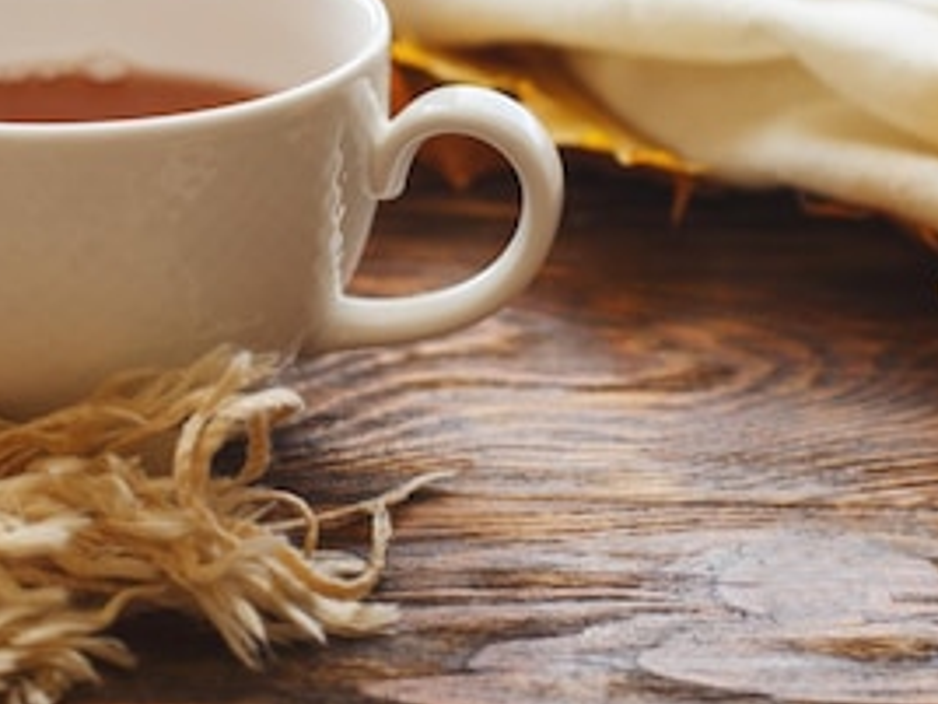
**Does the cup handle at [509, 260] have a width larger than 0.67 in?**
yep

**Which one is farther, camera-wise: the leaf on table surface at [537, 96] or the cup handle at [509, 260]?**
the leaf on table surface

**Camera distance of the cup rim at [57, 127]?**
537 mm

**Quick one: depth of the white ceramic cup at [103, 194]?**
539 mm

